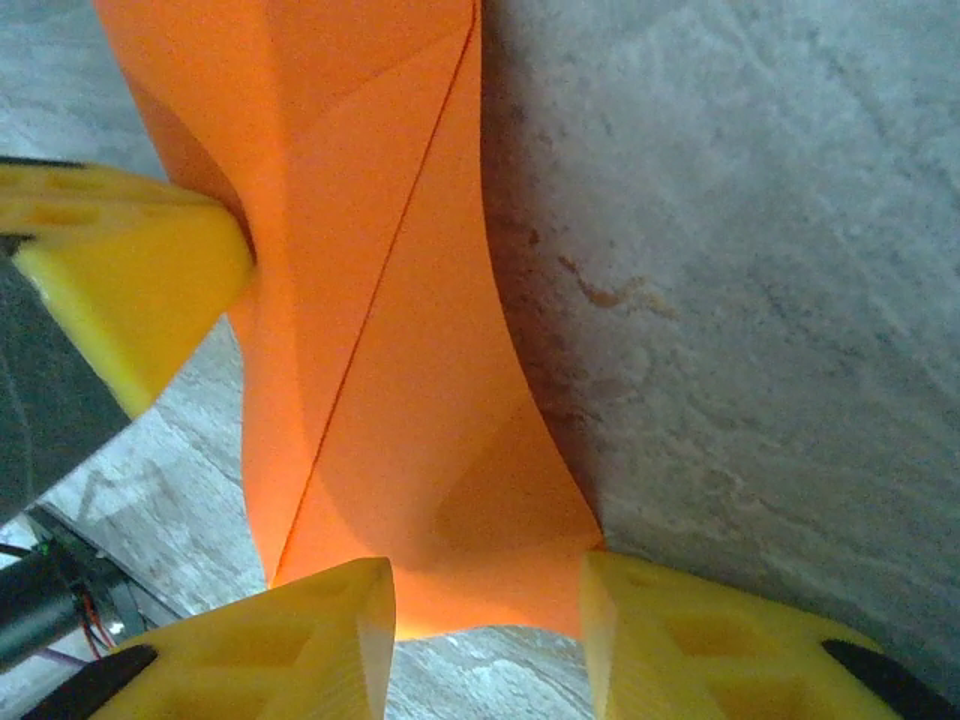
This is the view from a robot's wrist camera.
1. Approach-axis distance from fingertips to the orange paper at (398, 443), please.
1.9 cm
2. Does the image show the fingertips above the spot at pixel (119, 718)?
Yes
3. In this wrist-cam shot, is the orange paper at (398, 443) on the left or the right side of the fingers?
Left
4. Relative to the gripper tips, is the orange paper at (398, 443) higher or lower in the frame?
Higher
